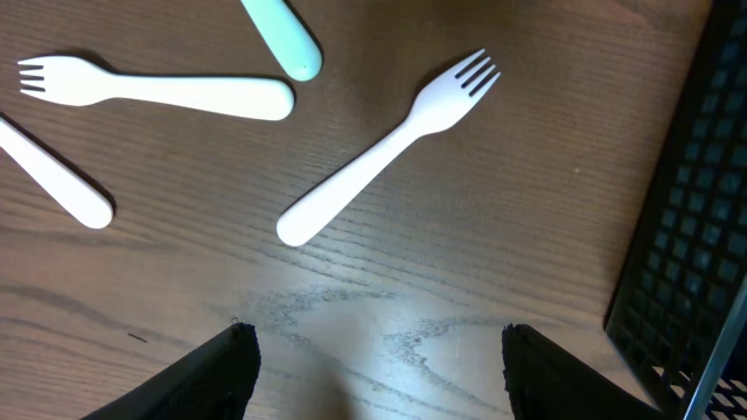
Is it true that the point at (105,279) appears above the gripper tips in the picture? Yes.
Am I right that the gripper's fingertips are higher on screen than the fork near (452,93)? No.
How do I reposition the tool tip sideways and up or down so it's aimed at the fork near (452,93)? Aligning the claw with the fork near (452,93) in the gripper frame takes 42 millimetres to the right and 39 millimetres up.
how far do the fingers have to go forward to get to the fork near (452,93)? The remaining forward travel before the fingers are even with the fork near (452,93) is 143 millimetres.
